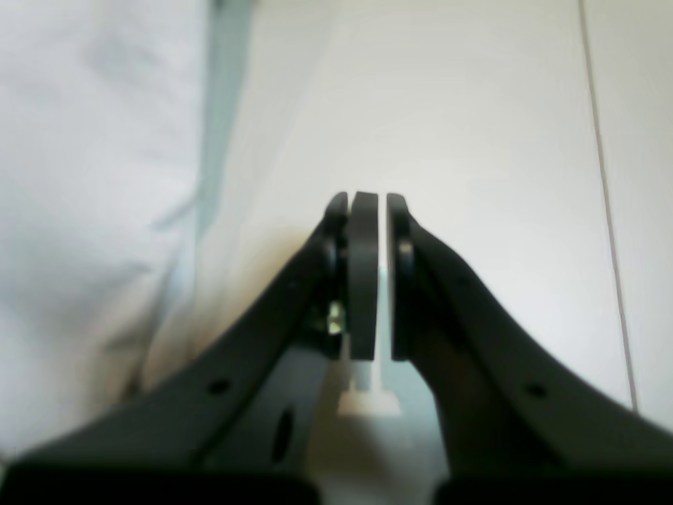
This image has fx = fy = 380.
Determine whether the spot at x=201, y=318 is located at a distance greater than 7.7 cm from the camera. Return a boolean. True
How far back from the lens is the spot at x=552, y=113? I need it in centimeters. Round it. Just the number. 16
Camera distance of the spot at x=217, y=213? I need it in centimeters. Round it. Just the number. 17
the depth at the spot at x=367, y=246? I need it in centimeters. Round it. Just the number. 9
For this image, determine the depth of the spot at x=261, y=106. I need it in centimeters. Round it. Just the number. 18
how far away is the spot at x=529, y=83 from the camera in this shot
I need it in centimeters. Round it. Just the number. 17
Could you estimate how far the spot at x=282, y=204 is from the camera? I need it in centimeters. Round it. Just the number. 17
